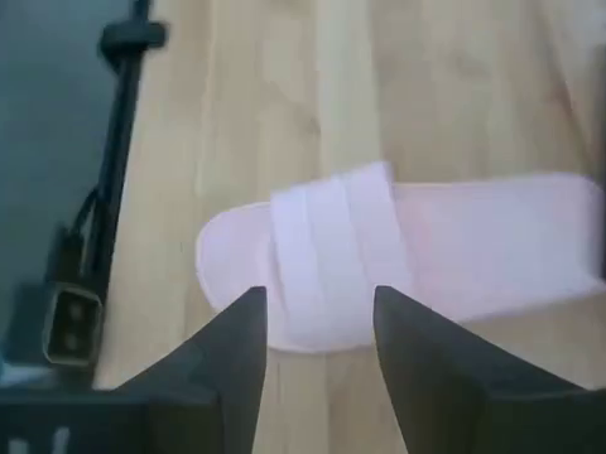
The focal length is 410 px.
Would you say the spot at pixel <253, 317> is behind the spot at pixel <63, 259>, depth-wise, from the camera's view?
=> No.
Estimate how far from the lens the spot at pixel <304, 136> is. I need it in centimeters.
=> Approx. 31.0 cm.
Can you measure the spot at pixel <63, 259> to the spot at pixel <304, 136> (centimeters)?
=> Approx. 18.7 cm.
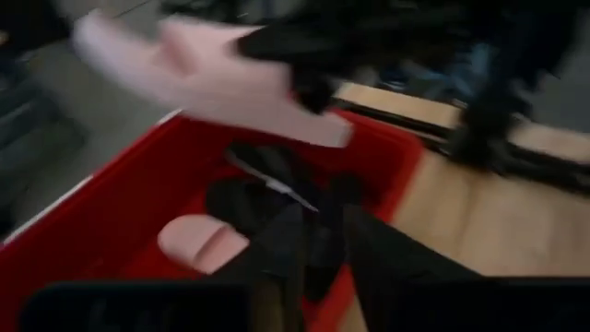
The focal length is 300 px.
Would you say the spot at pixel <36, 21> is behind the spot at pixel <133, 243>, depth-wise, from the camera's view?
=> Yes.
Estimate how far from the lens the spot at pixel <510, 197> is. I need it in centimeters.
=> Approx. 60.6 cm.
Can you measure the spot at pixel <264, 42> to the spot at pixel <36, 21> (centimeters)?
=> Approx. 465.5 cm.
